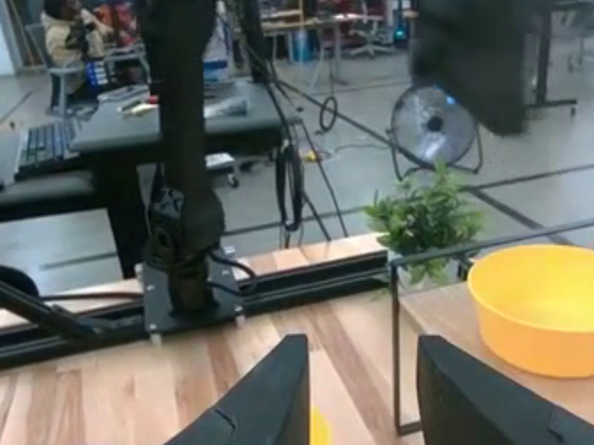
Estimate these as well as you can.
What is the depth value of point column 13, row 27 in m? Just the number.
4.98
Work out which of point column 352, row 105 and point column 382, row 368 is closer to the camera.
point column 382, row 368
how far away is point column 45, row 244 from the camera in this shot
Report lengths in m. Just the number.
3.10
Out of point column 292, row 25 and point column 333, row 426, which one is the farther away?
point column 292, row 25
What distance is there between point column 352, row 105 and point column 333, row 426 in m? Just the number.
4.52
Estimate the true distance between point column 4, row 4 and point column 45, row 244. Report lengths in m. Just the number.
2.86
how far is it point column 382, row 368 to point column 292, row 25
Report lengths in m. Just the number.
4.89
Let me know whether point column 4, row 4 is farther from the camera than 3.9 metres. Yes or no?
yes
